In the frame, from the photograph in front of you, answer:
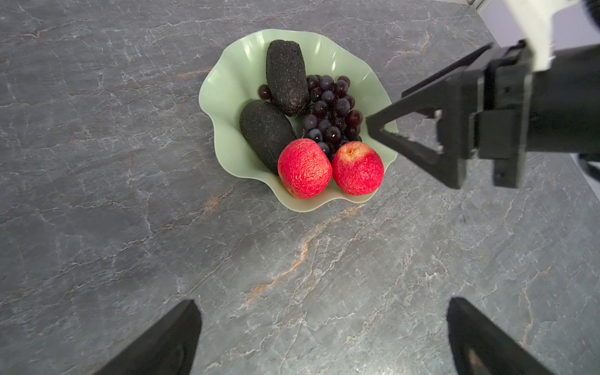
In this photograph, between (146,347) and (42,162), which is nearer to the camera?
(146,347)

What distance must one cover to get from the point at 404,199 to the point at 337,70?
0.19m

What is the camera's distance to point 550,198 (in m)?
0.41

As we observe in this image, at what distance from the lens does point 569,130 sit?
123 mm

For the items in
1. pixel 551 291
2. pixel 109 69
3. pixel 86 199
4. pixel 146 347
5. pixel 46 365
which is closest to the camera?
pixel 146 347

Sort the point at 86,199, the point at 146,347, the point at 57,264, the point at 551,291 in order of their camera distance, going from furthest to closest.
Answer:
the point at 551,291 → the point at 86,199 → the point at 57,264 → the point at 146,347

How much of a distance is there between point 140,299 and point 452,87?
0.962ft

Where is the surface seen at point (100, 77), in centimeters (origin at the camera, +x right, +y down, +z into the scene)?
(-23.3, -12.2, 30.4)

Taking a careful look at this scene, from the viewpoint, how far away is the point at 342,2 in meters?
0.46

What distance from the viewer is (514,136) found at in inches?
4.92

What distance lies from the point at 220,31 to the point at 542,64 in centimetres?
38.1

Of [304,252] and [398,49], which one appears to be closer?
[304,252]

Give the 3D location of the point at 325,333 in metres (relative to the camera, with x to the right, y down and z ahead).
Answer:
(0.028, 0.141, 0.267)

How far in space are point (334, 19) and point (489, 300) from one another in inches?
18.88

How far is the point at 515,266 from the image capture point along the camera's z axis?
34.9 centimetres

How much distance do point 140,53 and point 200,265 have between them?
0.26m

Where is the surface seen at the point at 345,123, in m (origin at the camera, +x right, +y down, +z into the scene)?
(0.055, -0.071, 0.289)

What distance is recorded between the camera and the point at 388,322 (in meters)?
0.28

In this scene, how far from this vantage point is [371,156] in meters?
0.24

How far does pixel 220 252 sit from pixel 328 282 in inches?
4.74

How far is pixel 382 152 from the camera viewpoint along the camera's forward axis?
299 millimetres

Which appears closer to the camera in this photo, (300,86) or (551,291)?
(300,86)

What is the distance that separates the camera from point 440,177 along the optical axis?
0.16 meters
